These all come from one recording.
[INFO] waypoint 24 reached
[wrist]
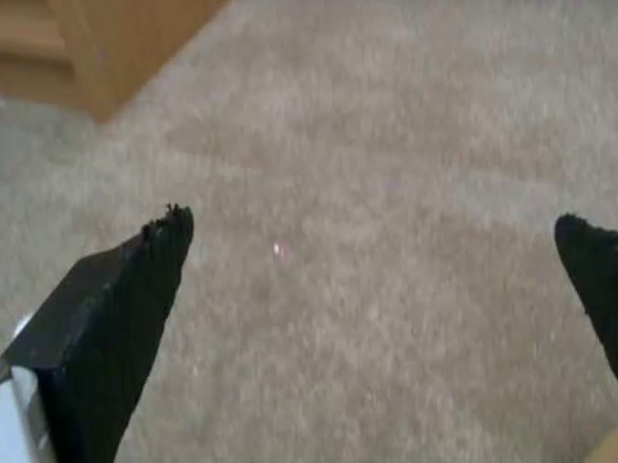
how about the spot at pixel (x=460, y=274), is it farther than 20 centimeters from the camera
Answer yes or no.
Yes

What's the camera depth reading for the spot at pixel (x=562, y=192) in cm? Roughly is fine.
About 36 centimeters.

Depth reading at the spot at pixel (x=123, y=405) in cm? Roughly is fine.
9 centimeters or so.

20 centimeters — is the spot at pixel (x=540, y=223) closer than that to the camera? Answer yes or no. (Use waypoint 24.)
No

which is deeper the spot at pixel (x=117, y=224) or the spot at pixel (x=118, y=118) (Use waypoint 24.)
The spot at pixel (x=118, y=118) lies farther out.

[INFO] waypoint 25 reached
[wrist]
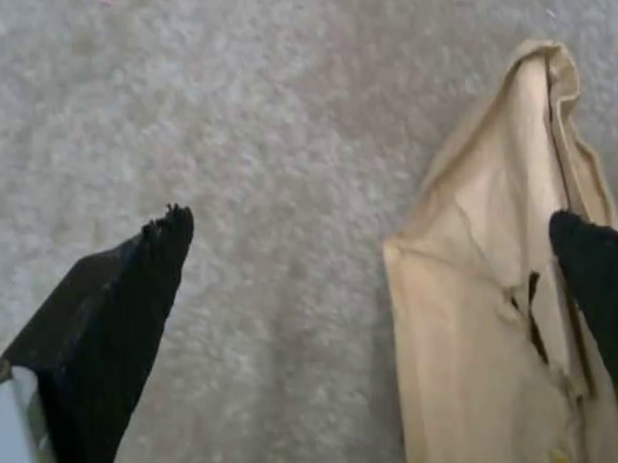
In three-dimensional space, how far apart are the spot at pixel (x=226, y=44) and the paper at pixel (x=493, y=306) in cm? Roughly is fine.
That's roughly 19 centimeters.

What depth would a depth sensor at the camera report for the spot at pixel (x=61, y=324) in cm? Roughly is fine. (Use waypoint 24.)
It's roughly 8 centimeters from the lens.

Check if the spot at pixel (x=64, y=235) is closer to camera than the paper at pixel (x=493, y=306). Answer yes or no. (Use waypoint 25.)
No

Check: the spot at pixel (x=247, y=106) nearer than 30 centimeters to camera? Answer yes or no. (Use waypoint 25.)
Yes

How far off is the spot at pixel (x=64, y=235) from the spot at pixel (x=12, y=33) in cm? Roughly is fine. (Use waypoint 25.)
I get 14 centimeters.

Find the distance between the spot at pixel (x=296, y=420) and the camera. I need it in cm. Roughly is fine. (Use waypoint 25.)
Roughly 17 centimeters from the viewpoint.

